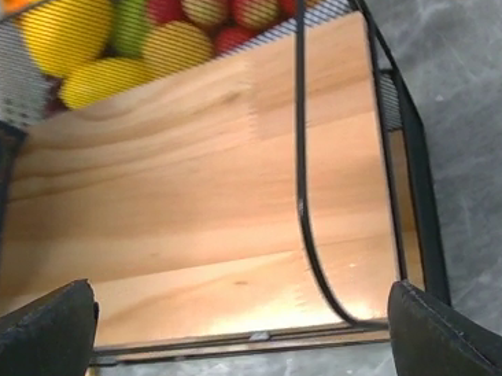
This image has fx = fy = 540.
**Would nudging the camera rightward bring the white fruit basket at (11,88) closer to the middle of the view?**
No.

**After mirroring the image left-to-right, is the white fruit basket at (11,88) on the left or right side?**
Right.

